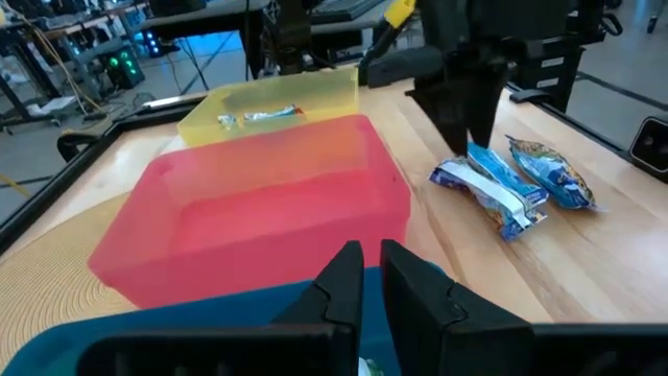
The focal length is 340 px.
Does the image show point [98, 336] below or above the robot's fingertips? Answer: below
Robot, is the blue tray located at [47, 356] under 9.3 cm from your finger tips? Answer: nope
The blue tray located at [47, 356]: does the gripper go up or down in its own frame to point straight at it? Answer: down
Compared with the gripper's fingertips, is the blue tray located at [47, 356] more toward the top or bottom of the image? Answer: bottom
